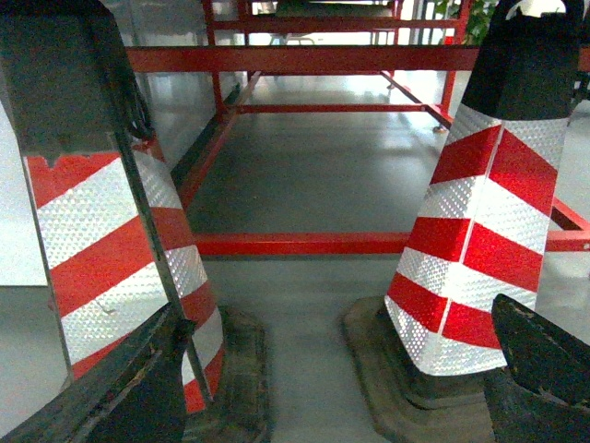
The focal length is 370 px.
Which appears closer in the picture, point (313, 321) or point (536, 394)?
point (536, 394)

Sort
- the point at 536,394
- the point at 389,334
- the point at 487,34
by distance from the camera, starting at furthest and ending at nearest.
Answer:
the point at 389,334 → the point at 487,34 → the point at 536,394

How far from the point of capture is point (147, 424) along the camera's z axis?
0.241ft

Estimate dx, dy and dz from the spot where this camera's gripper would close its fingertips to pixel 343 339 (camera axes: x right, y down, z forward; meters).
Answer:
(0.076, 0.206, 0.681)

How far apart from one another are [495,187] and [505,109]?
0.097 metres

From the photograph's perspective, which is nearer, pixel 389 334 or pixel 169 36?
pixel 389 334

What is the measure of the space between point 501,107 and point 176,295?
45.6 centimetres

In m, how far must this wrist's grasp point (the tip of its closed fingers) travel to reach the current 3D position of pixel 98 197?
0.375

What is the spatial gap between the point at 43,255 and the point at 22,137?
0.128m

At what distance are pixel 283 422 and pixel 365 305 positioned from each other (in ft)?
1.027

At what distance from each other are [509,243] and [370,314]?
14.44 inches

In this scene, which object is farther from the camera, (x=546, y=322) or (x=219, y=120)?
(x=219, y=120)

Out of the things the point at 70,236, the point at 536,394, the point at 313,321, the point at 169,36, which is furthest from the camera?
the point at 169,36

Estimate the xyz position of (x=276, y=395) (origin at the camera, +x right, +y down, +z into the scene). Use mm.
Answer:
(-49, 300, 674)

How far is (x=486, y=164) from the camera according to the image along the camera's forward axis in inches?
18.52

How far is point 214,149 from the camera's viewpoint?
138.7cm

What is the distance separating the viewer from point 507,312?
0.093 metres

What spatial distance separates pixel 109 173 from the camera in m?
0.386

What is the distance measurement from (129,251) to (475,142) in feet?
1.466

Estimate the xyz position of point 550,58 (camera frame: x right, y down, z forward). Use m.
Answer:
(0.285, -0.198, 0.426)

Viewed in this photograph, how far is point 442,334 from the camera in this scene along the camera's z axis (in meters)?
0.568

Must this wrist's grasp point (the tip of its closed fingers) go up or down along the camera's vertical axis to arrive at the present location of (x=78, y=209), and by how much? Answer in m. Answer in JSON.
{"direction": "up", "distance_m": 0.044}

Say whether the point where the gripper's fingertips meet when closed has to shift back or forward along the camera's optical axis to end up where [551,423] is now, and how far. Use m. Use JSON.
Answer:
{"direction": "back", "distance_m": 0.021}

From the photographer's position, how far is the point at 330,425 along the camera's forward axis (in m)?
0.626

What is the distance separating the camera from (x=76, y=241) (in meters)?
0.408

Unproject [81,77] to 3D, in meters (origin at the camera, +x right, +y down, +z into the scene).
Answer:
(-0.206, -0.143, 0.345)

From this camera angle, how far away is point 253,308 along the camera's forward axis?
854 mm
